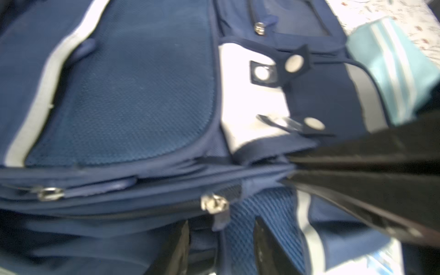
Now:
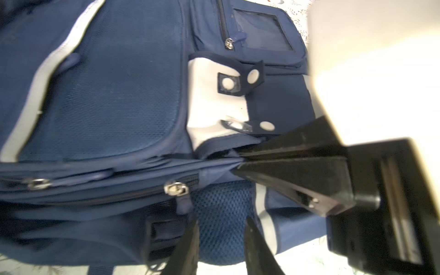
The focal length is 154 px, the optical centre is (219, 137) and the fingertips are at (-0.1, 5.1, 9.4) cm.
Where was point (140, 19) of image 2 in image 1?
[160, 2]
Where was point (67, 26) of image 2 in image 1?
[82, 9]
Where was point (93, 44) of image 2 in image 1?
[111, 29]
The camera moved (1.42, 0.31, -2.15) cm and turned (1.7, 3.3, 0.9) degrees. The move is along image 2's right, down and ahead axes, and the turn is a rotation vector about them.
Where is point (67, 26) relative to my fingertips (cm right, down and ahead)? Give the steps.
Same point in image 1: (82, 9)
Lens distortion: small
With the camera's turn undone = (82, 9) rotated by (-1.7, -3.3, -0.9) degrees = (67, 12)
Parallax in y = 12 - 26 = -14 px
Pixels from centre = 12 - 137 = -125 px
Depth = (focal length × move down - pixels from centre × move ahead) / parallax = (154 × 0.31 - (-125) × (-2.15)) / (-14) = (47.74 - 268.75) / (-14) = -221.01 / (-14) = 15.8 cm
Right of the camera ≈ -15.7 cm
Down from the camera ≈ -10.7 cm
From the fingertips = (right, down, depth) - fingertips = (-15.7, -10.7, 15.8) - (-0.1, 5.1, 9.4) = (-15.6, -15.8, 6.4) cm
Is that point where the fingertips would close? no
